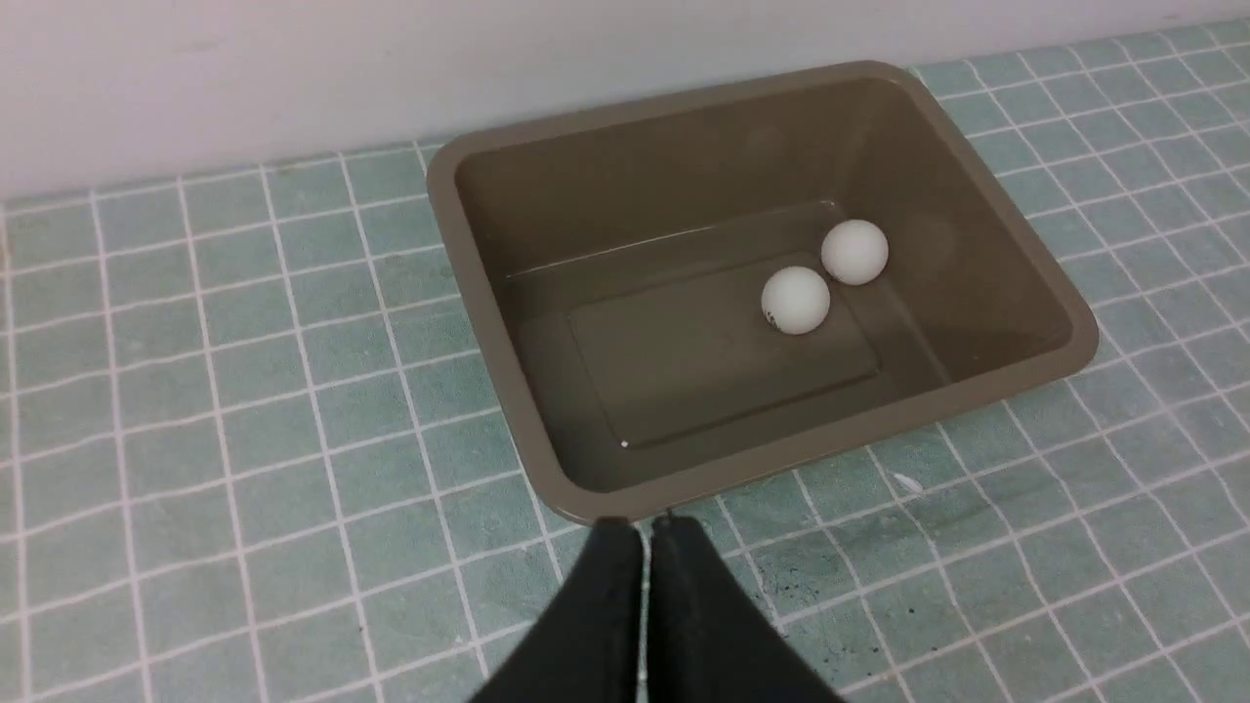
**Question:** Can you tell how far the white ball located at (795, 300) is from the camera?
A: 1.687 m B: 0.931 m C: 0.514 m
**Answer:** C

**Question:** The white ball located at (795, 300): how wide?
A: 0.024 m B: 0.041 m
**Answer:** B

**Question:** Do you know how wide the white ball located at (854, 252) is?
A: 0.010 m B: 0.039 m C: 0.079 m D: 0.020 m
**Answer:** B

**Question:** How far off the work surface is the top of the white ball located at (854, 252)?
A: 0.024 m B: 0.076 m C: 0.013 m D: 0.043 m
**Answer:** D

